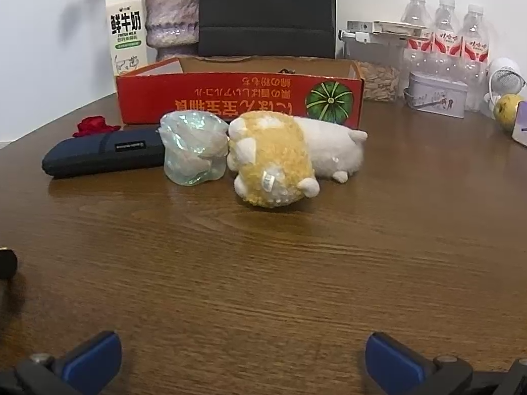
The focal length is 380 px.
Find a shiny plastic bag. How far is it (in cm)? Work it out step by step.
Location: (194, 136)
Edges: (193, 111), (193, 185)
Size in the image = 185 - 111 = 74 px
Actual size ≈ 6.3 cm
Distance = focal length · actual size / size in the image = 380 · 6.3 / 74 = 32.4 cm
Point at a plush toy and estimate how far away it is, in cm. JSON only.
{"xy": [269, 157], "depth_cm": 24.7}
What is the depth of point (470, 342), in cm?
16.8
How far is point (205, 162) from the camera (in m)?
0.30
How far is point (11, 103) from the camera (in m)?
0.95
